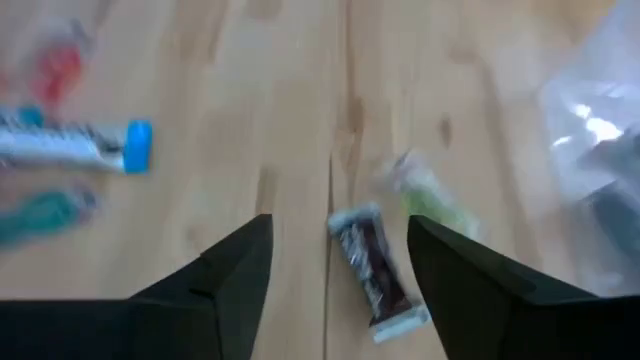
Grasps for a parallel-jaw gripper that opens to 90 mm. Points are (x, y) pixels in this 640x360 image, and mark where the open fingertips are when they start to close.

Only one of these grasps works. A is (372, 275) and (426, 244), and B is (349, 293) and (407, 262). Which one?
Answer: B

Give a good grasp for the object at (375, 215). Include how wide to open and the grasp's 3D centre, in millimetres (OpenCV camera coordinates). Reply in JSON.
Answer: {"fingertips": [[333, 281], [411, 254]], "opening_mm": 49, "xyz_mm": [31, 50, 185]}

